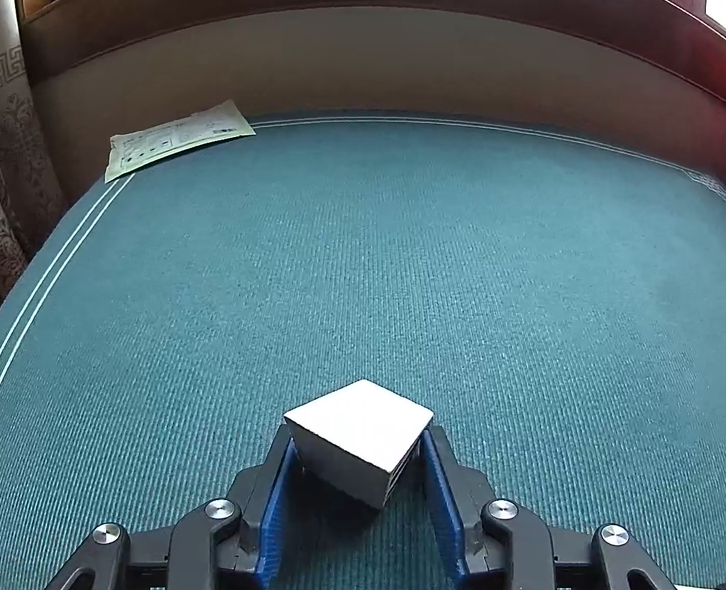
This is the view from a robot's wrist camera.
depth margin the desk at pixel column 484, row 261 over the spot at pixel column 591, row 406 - 63 mm
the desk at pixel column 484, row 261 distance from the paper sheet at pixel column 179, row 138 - 299 mm
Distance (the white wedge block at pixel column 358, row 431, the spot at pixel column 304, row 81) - 414 mm
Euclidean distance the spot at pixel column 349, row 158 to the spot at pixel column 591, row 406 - 235 mm
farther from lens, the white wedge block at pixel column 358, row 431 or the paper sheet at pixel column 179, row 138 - The paper sheet
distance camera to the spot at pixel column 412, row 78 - 393 mm
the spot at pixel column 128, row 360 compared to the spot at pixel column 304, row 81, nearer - The spot at pixel column 128, row 360
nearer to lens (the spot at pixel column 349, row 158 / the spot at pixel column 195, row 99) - The spot at pixel column 349, row 158
